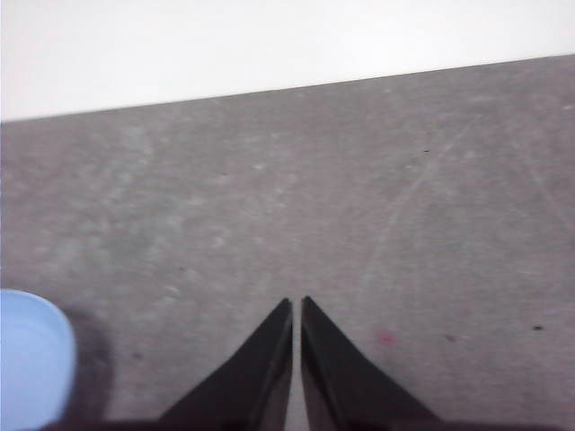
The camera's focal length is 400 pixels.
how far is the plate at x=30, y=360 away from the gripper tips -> My estimate: 23.3 centimetres.
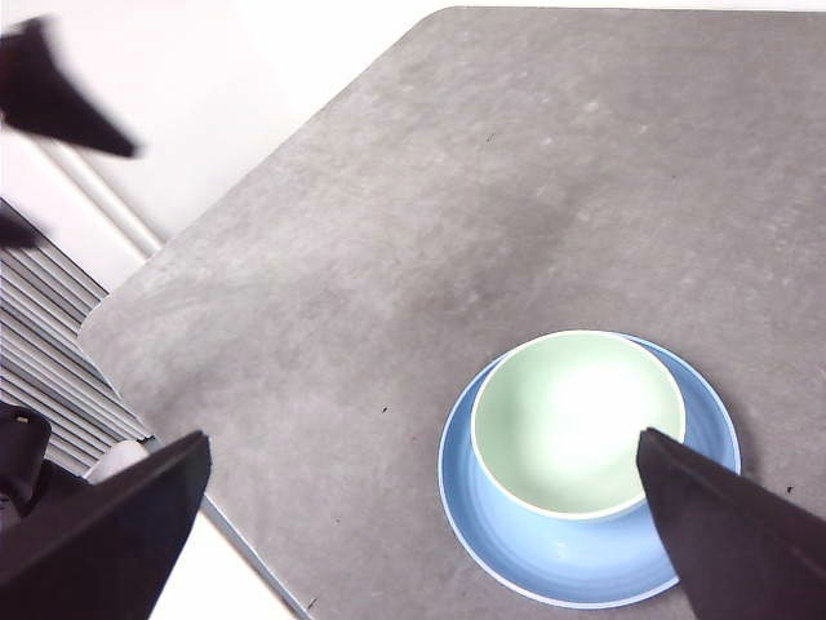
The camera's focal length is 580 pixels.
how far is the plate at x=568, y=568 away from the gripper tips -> My estimate: 29.9 centimetres.
